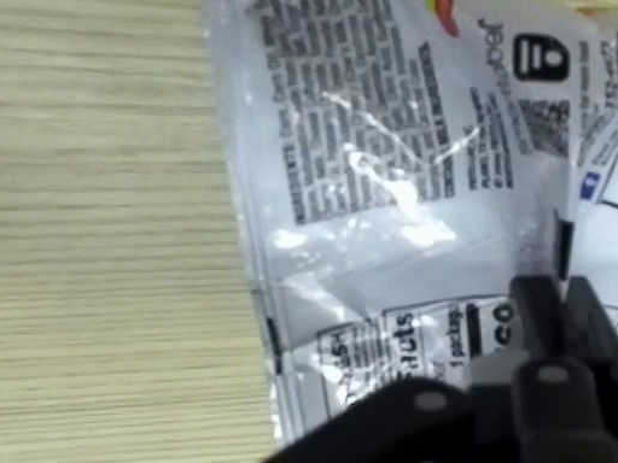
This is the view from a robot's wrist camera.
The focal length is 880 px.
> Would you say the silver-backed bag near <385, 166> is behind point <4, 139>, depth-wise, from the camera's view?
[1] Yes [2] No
2
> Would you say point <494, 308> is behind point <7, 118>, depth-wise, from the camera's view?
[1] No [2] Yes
1
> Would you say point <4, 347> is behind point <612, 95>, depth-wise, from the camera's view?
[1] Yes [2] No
1
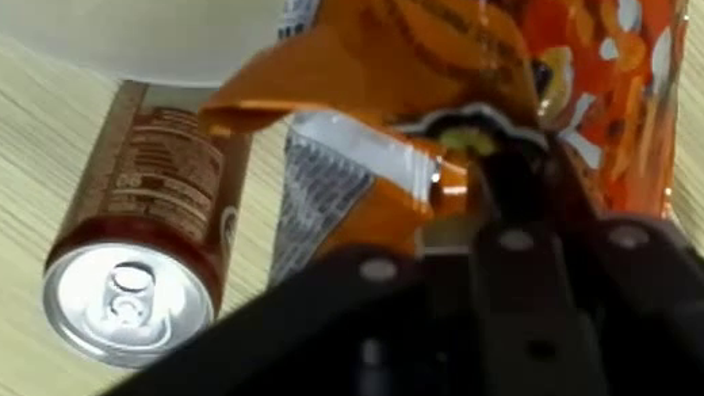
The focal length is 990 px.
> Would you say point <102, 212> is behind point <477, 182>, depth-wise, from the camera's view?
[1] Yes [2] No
1
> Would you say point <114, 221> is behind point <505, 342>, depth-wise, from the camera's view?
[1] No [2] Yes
2
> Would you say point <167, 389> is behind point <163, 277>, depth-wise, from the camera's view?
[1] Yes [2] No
2
